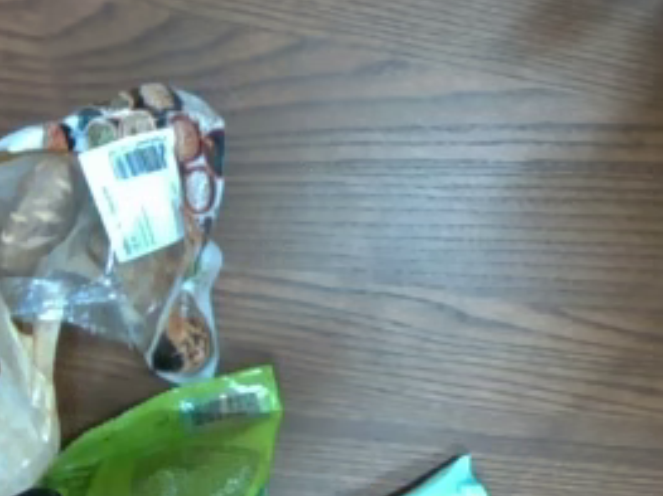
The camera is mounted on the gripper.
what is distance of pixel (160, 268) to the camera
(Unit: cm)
38.7 cm
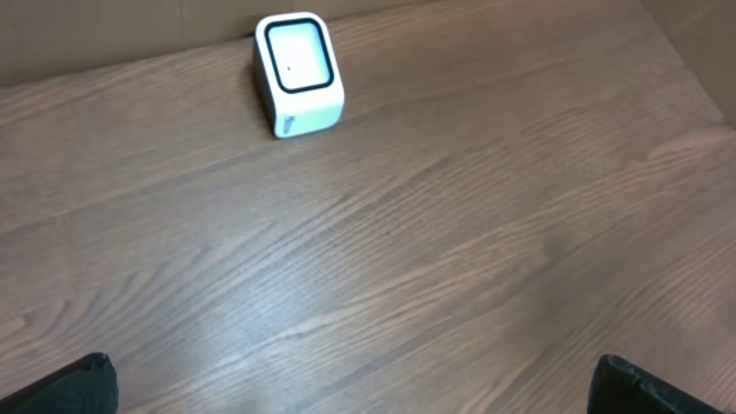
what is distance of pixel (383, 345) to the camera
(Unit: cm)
51.0 cm
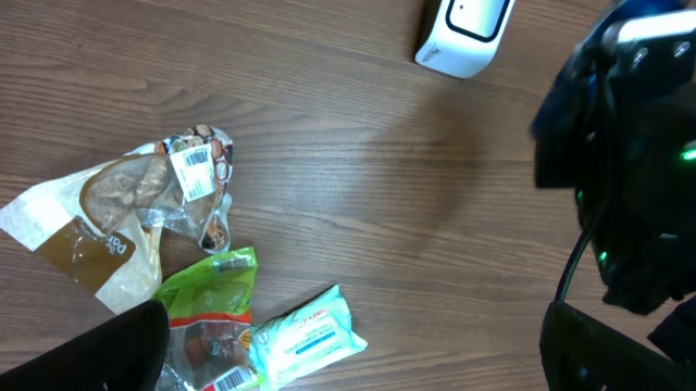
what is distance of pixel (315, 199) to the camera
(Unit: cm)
43.7 cm
